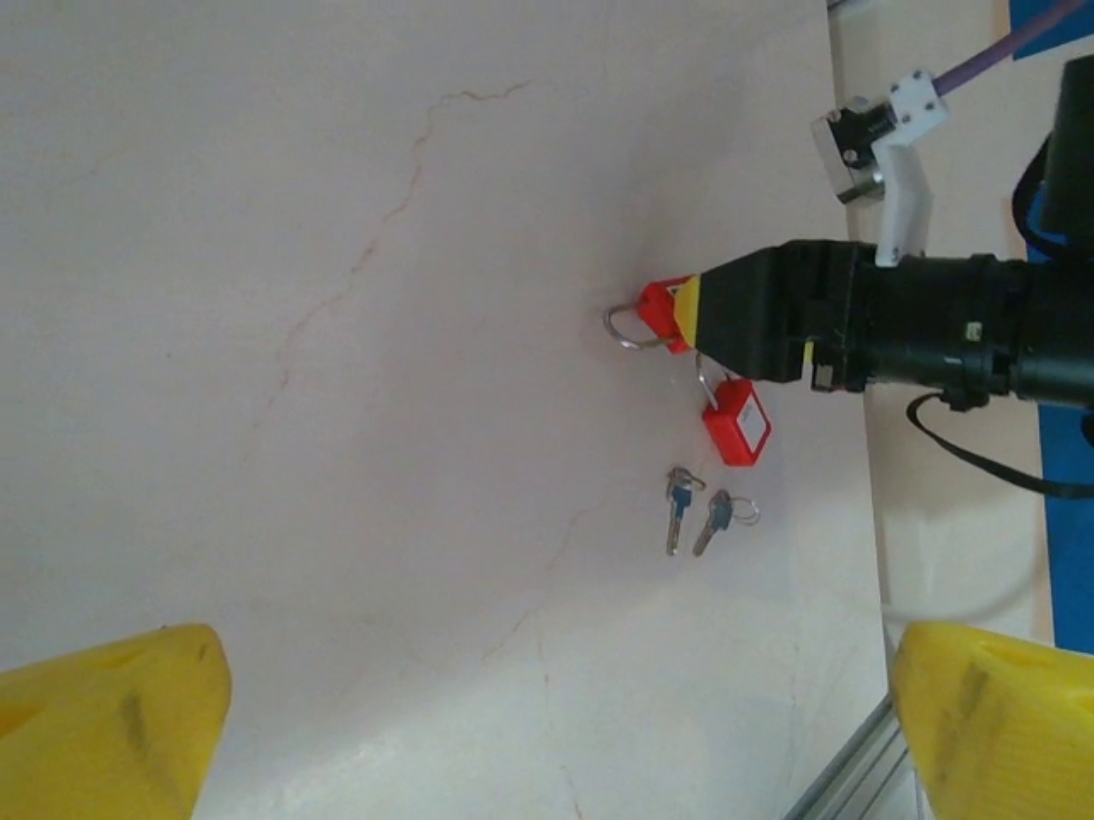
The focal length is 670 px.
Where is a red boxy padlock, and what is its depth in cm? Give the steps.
Pixel: (739, 426)
Edge pixels: (719, 384), (756, 461)
Size in the image = sqrt((756 - 719)^2 + (461 - 384)^2) = 85 px
Actual size ≈ 5.5 cm
Distance = focal length * actual size / size in the image = 670 * 5.5 / 85 = 43.4 cm
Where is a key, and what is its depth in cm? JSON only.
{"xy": [720, 520], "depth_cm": 43.9}
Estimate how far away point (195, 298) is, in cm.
22.0
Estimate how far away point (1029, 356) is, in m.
0.250
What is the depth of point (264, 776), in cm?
22.8
